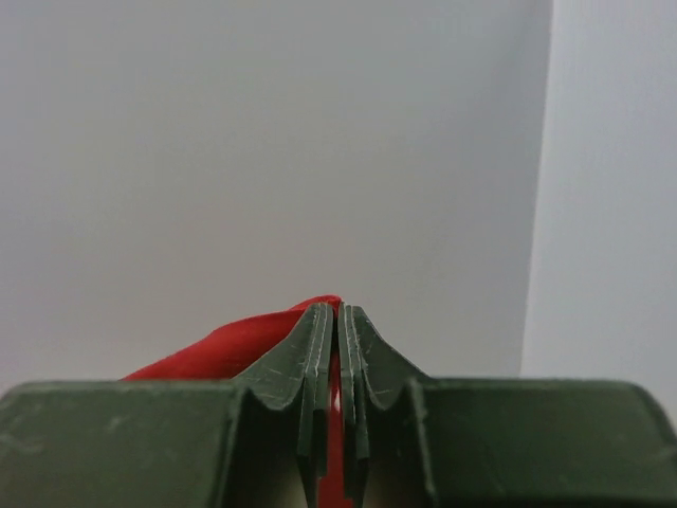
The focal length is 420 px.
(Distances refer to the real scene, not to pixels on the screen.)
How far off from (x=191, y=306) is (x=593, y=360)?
2.247 feet

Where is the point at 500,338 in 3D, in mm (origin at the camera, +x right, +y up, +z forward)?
(321, -167, 808)

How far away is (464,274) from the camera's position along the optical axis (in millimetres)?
764

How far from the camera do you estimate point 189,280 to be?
78.9 centimetres

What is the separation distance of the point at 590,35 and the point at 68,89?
80.1 centimetres

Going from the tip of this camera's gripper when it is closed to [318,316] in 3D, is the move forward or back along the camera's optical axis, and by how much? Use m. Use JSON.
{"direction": "back", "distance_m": 0.027}

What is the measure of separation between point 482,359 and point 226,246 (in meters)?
0.54

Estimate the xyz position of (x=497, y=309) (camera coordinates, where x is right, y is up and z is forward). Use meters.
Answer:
(0.306, -0.108, 0.787)

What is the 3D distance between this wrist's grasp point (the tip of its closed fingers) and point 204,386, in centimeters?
11.7

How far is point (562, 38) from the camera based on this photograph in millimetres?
635

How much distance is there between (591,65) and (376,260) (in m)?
0.43

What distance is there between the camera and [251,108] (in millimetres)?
676

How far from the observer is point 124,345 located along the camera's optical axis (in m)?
0.85

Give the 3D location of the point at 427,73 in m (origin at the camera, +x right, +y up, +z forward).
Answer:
(0.143, 0.280, 0.649)

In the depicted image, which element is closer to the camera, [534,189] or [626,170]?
[626,170]

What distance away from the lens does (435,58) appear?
2.104 feet

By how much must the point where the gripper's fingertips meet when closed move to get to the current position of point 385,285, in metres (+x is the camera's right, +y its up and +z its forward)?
(0.094, -0.042, 0.627)

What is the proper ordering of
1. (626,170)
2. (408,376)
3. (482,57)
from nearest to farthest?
(408,376)
(626,170)
(482,57)

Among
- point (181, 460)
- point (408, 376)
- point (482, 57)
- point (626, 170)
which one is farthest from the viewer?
point (482, 57)

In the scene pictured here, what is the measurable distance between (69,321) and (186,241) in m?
0.32

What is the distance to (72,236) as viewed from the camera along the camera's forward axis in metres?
0.77

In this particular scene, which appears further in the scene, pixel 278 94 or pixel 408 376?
pixel 278 94

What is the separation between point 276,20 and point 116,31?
0.833 feet

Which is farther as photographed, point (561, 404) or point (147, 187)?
point (147, 187)

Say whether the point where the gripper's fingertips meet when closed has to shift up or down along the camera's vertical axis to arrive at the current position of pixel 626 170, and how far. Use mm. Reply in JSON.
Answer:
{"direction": "up", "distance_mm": 119}

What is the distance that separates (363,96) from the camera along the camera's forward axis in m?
0.66

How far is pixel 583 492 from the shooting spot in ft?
0.09
